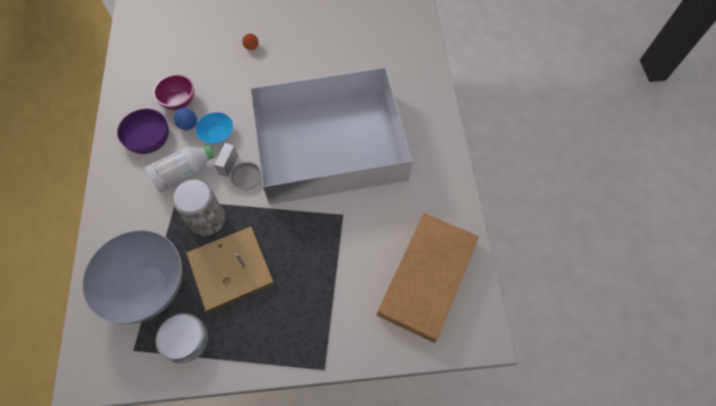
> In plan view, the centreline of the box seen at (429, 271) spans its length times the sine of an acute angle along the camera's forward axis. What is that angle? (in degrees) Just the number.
64
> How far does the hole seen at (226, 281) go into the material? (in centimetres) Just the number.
0.8
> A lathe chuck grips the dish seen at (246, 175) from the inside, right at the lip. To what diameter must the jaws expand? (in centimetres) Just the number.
6.1
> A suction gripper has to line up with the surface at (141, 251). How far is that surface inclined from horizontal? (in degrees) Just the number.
46
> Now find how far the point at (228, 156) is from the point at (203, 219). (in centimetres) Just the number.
16.4
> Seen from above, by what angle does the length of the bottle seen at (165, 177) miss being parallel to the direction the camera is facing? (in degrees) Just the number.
58
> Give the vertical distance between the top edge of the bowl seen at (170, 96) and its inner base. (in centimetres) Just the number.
3.4
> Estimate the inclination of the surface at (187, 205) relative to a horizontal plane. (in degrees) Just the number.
0
